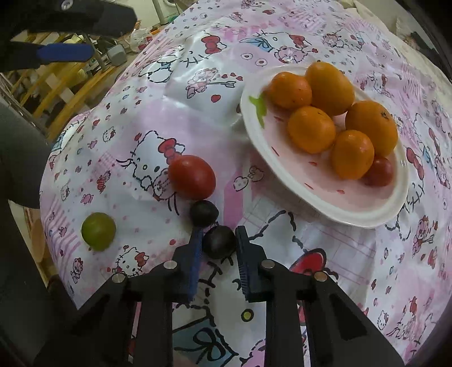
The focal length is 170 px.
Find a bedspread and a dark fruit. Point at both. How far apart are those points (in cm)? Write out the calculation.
Bedspread: at (173, 103), depth ≈ 16.4 cm
Dark fruit: at (219, 241), depth ≈ 11.2 cm
Offset across the image ≈ 13.3 cm
Depth offset = 16.4 - 11.2 = 5.2 cm
Total distance = √(offset across the image² + depth offset²) = √(13.3² + 5.2²) = 14.3 cm
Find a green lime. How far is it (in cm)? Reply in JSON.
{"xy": [98, 227], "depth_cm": 11.0}
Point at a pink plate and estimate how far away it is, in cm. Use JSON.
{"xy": [347, 201], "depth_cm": 11.4}
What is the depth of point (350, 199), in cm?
11.6
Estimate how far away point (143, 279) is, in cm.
6.6
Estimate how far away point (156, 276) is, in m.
0.068
